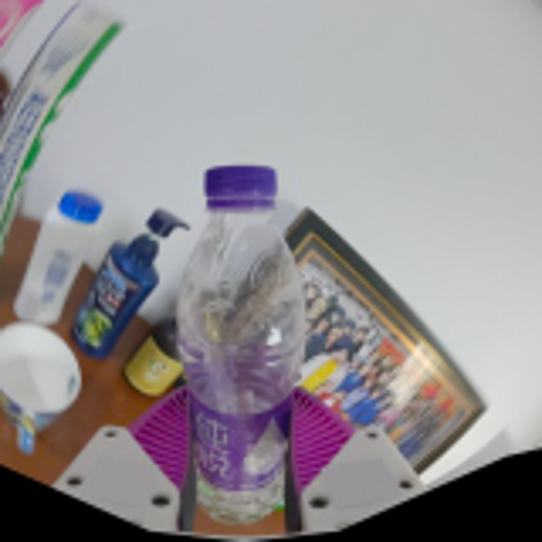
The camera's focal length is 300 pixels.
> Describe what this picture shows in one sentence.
A gripper with purple fingers holds a clear plastic bottle with a purple cap, with other containers, a white cup and a framed group photo on a brown surface behind it.
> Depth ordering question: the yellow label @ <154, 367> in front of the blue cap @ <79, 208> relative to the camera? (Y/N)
N
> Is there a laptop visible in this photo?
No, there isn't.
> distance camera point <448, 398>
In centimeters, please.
48.1cm
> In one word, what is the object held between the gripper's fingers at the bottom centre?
Bottle
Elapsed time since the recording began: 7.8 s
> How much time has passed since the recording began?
7.8 seconds have passed since the recording began.
